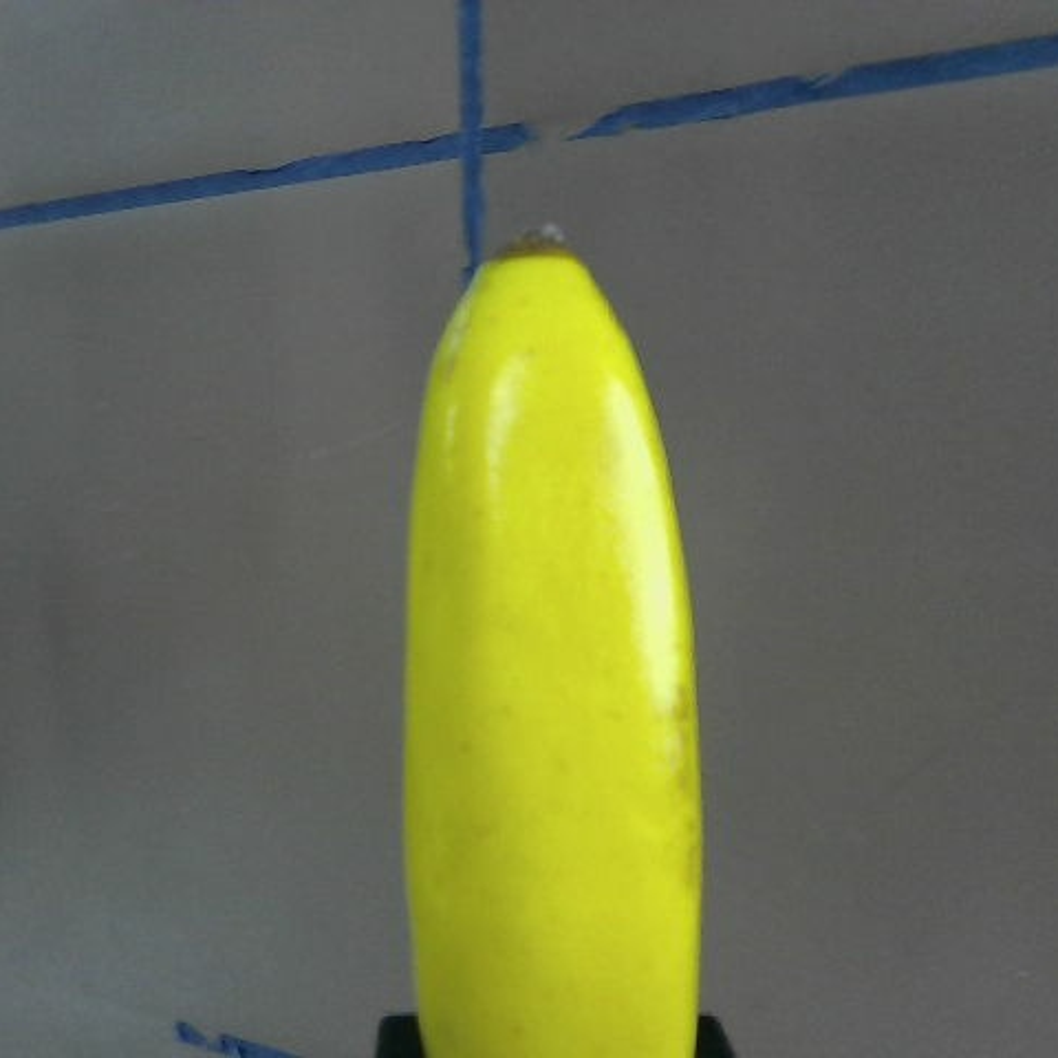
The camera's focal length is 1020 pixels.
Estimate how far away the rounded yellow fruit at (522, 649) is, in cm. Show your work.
True span ≈ 3.4 cm
Endpoints: (408, 649), (691, 649)
Span in the image = 691 - 408 = 283 px
Distance from the camera = focal length × true span / span in the image = 1020 × 3.4 / 283 = 12.3 cm
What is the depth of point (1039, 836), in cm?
32.5
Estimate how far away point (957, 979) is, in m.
0.338
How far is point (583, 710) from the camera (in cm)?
11.4
